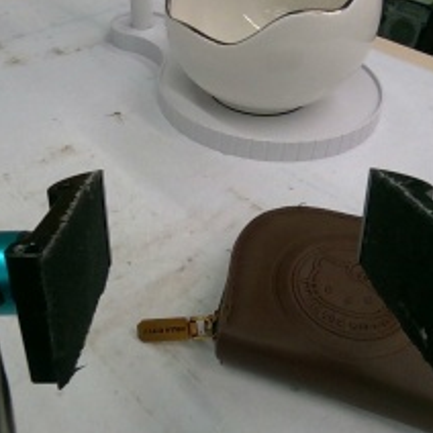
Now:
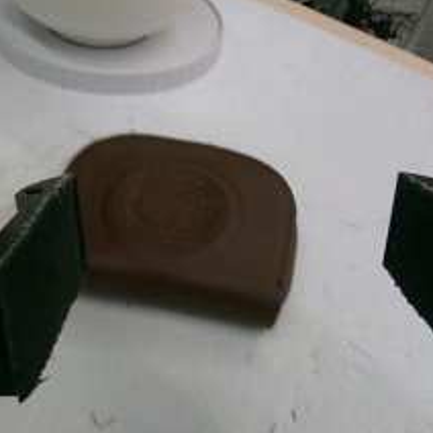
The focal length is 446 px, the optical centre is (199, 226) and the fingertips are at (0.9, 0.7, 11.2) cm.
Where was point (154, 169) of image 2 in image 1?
[325, 244]
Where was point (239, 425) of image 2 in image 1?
out of view
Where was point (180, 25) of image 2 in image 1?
[339, 92]
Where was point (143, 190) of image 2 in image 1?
[317, 268]
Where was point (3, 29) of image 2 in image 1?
[170, 97]
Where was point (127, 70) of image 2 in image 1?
[287, 138]
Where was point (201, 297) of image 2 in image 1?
[381, 394]
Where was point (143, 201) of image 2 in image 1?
[317, 279]
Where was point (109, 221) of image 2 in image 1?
[282, 298]
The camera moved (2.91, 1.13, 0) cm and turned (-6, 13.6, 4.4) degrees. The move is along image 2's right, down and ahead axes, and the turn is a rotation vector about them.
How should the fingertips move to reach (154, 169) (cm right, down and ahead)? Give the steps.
In image 1: (325, 244)
Lens distortion: small
With the camera's turn undone = (325, 244) rotated by (6, -13.6, -4.4) degrees = (215, 192)
Parallax in x = 215 - 154 = 61 px
Pixels from centre = 215 - 199 = 16 px
Depth = (focal length * move right - pixels from centre * move ahead) / parallax = (446 * 2.91 - 16 * 0) / 61 = (1297.86 - 0) / 61 = 1297.86 / 61 = 21.3 cm
Right of the camera = (x - centre x) * depth / focal length = (154 - 199) * 21.3 / 446 = -2.1 cm
Down from the camera = (y - centre y) * depth / focal length = (169 - 226) * 21.3 / 446 = -2.7 cm
From the fingertips = (right, down, depth) - fingertips = (-2.1, -2.7, 21.3) - (0.9, 0.7, 11.2) = (-3.0, -3.4, 10.1) cm
Would closing now pinch that exact spot? no
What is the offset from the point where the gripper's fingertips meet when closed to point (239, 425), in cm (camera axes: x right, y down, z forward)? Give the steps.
In image 1: out of view, so can't triangulate
Depth ≈ 16.5 cm
Right of the camera = (x - centre x) * depth / focal length = (239 - 199) * 16.5 / 446 = 1.5 cm
Down from the camera = (y - centre y) * depth / focal length = (425 - 226) * 16.5 / 446 = 7.4 cm
From the fingertips = (right, down, depth) - fingertips = (1.5, 7.4, 16.5) - (0.9, 0.7, 11.2) = (0.6, 6.7, 5.3) cm
Would closing now pinch that exact spot? no
